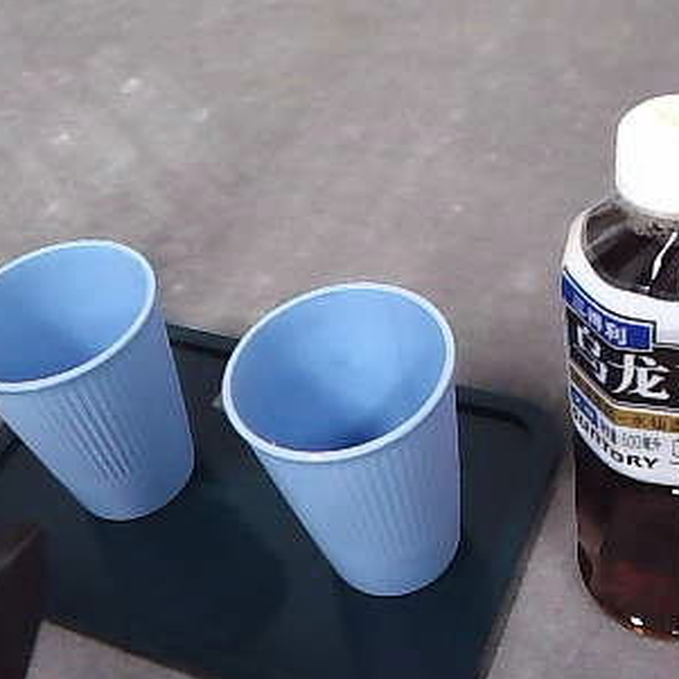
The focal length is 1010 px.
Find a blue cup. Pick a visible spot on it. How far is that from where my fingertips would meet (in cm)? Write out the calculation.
Where the fingertips would meet: at (373, 547), depth ≈ 12.3 cm
Blue cup: at (59, 339), depth ≈ 44.3 cm
Ahead = object depth - fingertip depth = 44.3 - 12.3 = 32.0 cm
Right of the fingertips ≈ -13.4 cm
Down from the fingertips ≈ -1.4 cm
Distance = √(ahead² + right² + down²) = √(32.0² + (-13.4)² + (-1.4)²) = 34.7 cm
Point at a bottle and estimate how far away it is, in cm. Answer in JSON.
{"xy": [675, 267], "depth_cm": 26.3}
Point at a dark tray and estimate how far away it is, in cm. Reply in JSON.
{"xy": [215, 587], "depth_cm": 42.0}
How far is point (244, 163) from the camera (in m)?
0.64
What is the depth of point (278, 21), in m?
0.75
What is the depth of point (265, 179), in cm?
62.1
